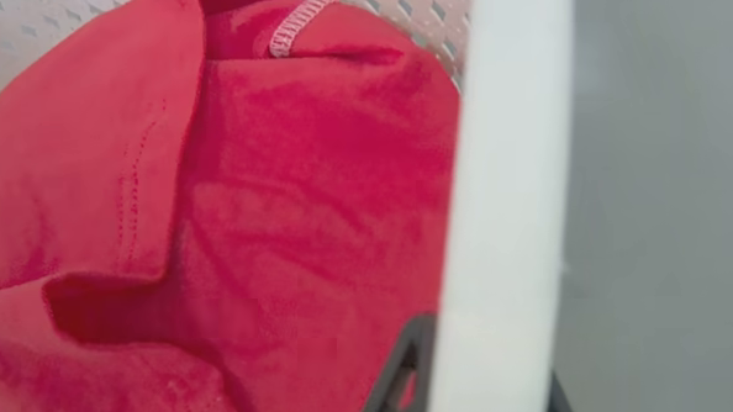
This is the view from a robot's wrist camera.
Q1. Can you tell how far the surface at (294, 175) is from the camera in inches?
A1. 7.0

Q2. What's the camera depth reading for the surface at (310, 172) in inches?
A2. 7.0

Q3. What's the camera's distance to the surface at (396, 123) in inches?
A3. 6.8

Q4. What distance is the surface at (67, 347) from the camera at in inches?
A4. 6.4

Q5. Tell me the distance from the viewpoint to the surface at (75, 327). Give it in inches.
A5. 6.6

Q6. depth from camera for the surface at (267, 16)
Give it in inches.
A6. 7.2

